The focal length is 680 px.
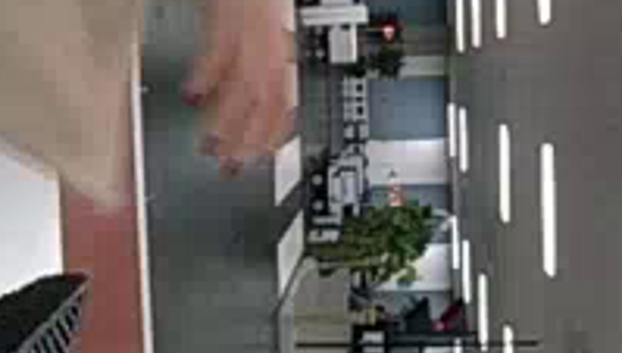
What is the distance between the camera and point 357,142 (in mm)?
11000

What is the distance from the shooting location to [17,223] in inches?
24.90

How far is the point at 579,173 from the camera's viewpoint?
17.729ft

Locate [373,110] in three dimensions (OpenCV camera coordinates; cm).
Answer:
(101.7, -106.2, 1079.4)

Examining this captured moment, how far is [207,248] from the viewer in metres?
4.402

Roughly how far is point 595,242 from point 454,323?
7.025 ft

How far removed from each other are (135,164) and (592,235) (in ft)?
11.708

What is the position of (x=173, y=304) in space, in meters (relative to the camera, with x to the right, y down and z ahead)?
(-0.722, 0.672, 3.751)

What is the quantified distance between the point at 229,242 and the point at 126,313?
1.872 meters

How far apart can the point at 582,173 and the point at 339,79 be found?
592.1 centimetres

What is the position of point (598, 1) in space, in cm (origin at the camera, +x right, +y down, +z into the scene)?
(208.5, -126.2, 466.4)

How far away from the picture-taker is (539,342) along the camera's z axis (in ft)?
22.790

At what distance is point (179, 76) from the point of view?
383.2 centimetres

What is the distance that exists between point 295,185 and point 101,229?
5447mm

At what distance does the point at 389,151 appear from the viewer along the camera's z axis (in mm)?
10842

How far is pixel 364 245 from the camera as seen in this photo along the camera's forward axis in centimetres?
920.0

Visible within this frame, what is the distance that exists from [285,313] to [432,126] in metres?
4.806

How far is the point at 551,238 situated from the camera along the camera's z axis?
20.705 feet
